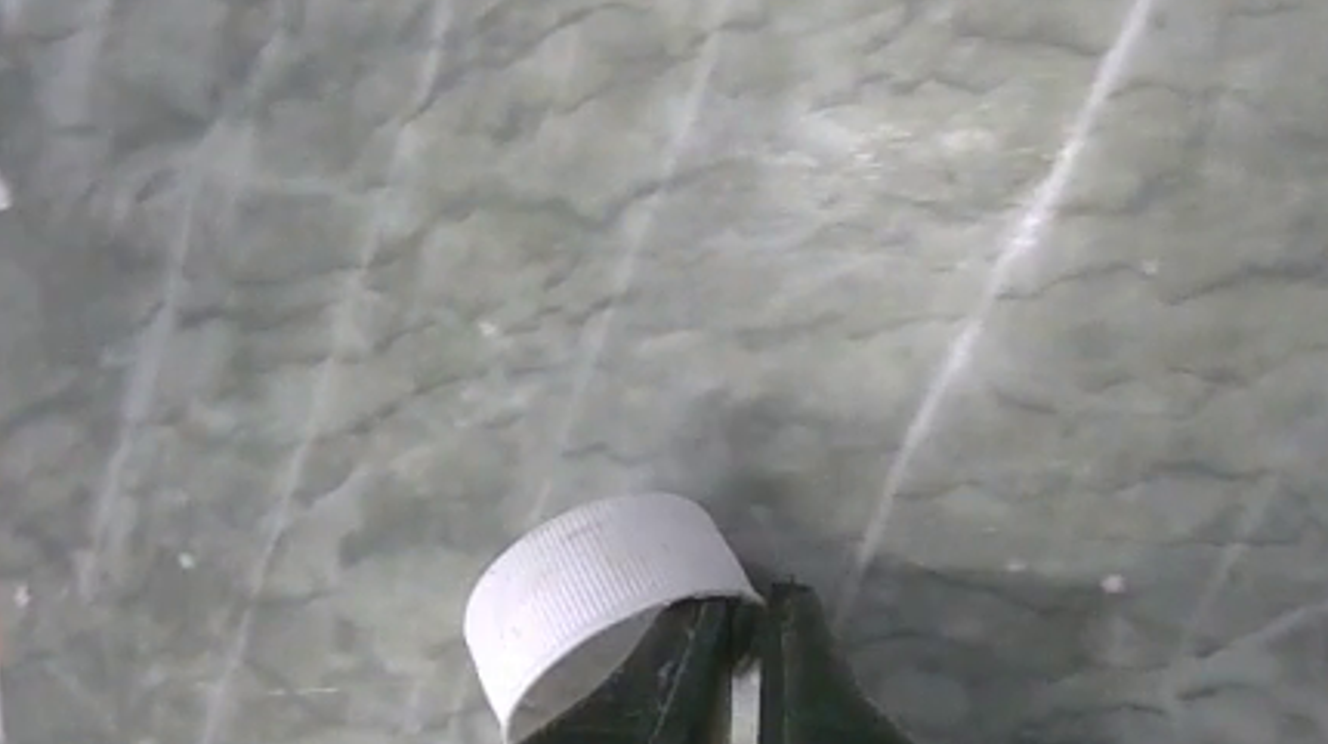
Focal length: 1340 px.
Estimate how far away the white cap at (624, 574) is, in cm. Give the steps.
Physical size ≈ 2.9 cm
Opposite edges: (474, 663), (711, 524)
Size in pixels = √((711 − 474)² + (663 − 524)²) = 275 px
Depth = focal length × physical size ÷ size in pixels = 1340 × 2.9 ÷ 275 = 14.1 cm
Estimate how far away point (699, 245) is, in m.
0.15
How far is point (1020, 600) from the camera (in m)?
0.14
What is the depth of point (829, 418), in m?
0.15
